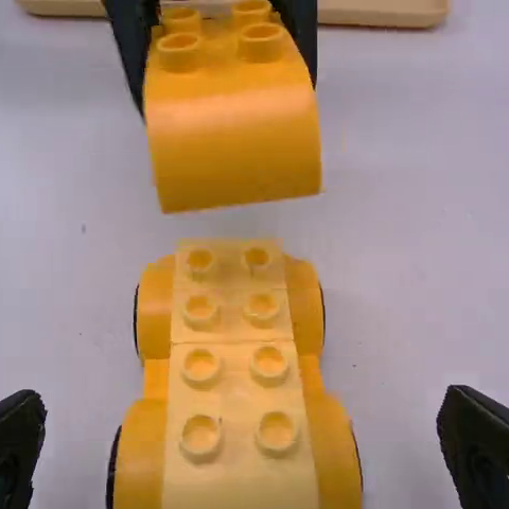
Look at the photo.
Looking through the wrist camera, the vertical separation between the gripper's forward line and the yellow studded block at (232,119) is 6.3 centimeters up.
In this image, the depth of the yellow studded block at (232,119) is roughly 7.6 centimeters.
